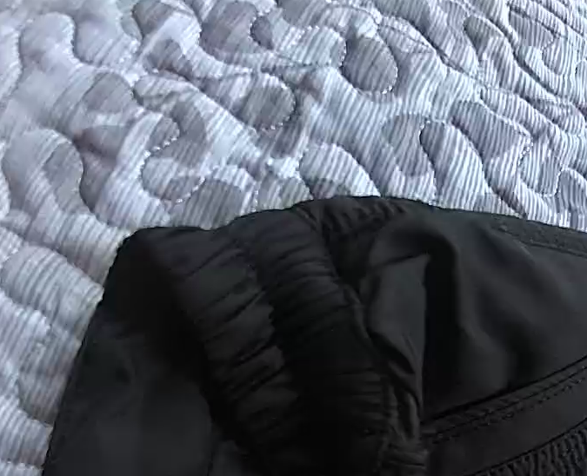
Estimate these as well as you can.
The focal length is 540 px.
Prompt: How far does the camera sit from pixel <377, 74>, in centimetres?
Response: Around 17.4 centimeters

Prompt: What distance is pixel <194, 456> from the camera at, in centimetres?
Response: Around 11.0 centimeters

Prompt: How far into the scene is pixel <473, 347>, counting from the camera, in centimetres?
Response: Around 12.7 centimeters

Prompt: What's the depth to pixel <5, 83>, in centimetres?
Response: Around 14.4 centimeters

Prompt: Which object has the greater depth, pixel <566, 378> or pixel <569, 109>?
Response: Pixel <569, 109>

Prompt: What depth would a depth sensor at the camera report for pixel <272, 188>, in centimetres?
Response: Around 14.9 centimeters

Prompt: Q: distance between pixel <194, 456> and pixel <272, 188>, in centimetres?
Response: Around 7.4 centimeters

